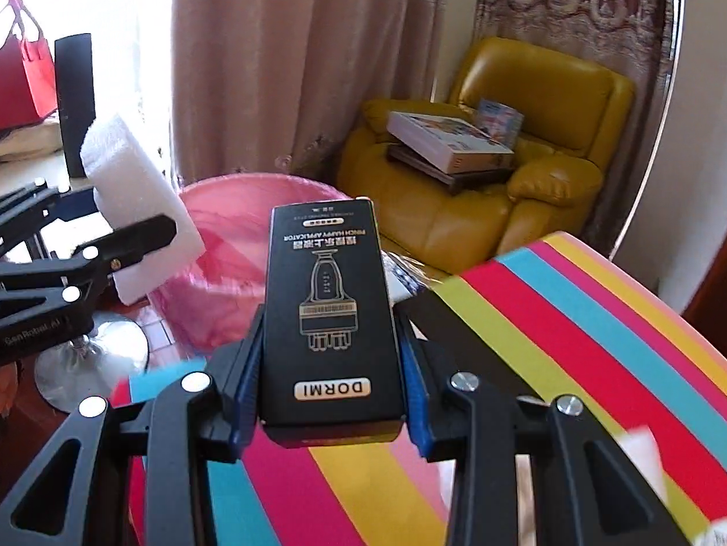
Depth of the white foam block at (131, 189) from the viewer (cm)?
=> Around 15.6 centimeters.
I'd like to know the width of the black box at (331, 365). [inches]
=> It's about 1.5 inches across.
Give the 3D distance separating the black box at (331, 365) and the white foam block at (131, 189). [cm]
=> About 13.0 centimeters.
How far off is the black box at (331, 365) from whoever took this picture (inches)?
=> It's 3.7 inches away.
